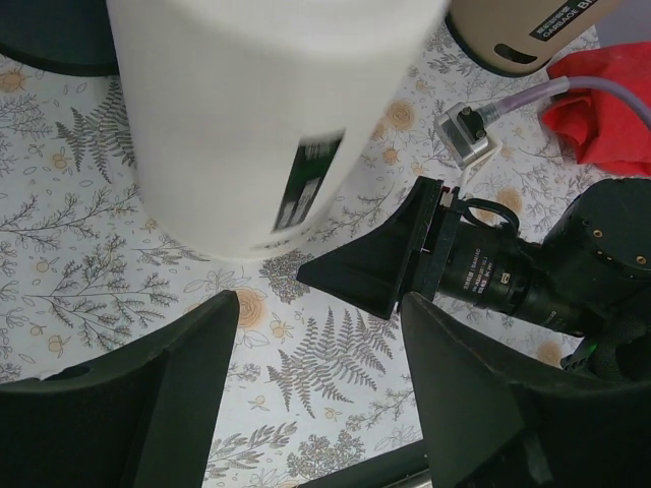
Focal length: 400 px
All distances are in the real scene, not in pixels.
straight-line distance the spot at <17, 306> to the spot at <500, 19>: 0.581 m
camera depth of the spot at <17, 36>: 0.341 m
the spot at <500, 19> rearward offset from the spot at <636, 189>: 0.256 m
